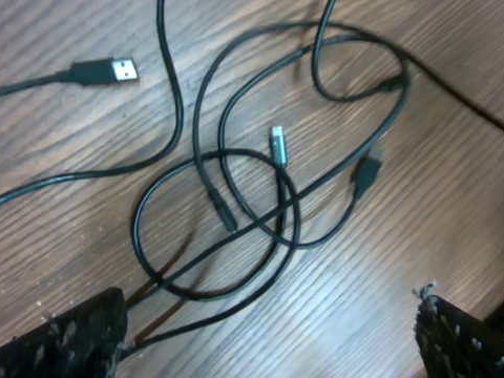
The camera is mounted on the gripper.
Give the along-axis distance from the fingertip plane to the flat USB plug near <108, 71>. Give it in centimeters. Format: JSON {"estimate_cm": 15.1}
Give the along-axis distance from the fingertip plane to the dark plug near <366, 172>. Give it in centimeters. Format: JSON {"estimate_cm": 18.9}
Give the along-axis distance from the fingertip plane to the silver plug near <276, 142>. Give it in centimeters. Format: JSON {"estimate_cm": 17.7}
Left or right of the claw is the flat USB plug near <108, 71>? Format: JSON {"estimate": "left"}
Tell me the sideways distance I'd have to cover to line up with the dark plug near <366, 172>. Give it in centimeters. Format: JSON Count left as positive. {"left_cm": -7.5}
